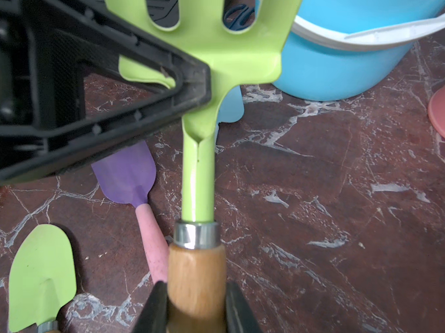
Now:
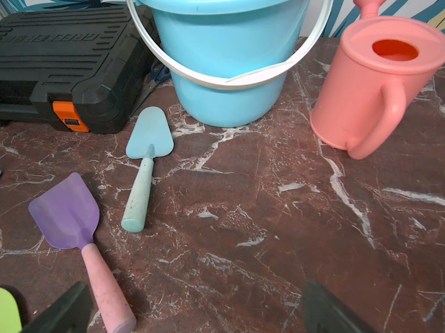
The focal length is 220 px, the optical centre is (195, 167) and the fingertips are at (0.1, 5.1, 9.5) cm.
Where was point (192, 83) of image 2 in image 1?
[291, 35]
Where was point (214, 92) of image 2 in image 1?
[314, 51]
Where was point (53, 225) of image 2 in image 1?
[108, 176]
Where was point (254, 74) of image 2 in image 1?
[387, 31]
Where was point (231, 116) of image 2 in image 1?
[324, 87]
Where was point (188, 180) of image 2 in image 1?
[256, 155]
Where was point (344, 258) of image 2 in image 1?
out of view
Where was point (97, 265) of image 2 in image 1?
[151, 228]
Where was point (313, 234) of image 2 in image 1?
[413, 252]
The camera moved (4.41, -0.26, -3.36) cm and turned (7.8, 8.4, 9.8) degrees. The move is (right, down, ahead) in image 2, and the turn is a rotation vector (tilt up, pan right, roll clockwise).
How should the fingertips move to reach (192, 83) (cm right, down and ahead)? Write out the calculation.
In image 1: (291, 35)
Lens distortion: small
With the camera's turn undone = (291, 35) rotated by (-7.8, -8.4, -9.8) degrees = (231, 67)
Disparity in x = 231 − 192 = 39 px
Pixels from centre = 231 − 195 = 36 px
Depth = (focal length × move right − pixels from centre × move ahead) / disparity = (220 × 4.41 − 36 × (-3.36)) / 39 = (970.2 − (-120.96)) / 39 = 1091.16 / 39 = 28.0 cm
Right of the camera ≈ -0.3 cm
Down from the camera ≈ -9.9 cm
Offset = (right, down, depth) − fingertips = (-0.3, -9.9, 28.0) − (0.1, 5.1, 9.5) = (-0.4, -15.0, 18.5) cm
If I closed now, would that point be between the fingertips? no
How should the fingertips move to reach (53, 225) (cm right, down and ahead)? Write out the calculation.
In image 1: (108, 176)
Lens distortion: small
With the camera's turn undone = (108, 176) rotated by (-7.8, -8.4, -9.8) degrees = (72, 227)
Disparity in x = 72 − 53 = 19 px
Pixels from centre = 72 − 195 = -123 px
Depth = (focal length × move right − pixels from centre × move ahead) / disparity = (220 × 4.41 − (-123) × (-3.36)) / 19 = (970.2 − 413.28) / 19 = 556.92 / 19 = 29.3 cm
Right of the camera ≈ -18.9 cm
Down from the camera ≈ 7.2 cm
Offset = (right, down, depth) − fingertips = (-18.9, 7.2, 29.3) − (0.1, 5.1, 9.5) = (-19.0, 2.1, 19.8) cm
If I closed now, would that point be between the fingertips? no
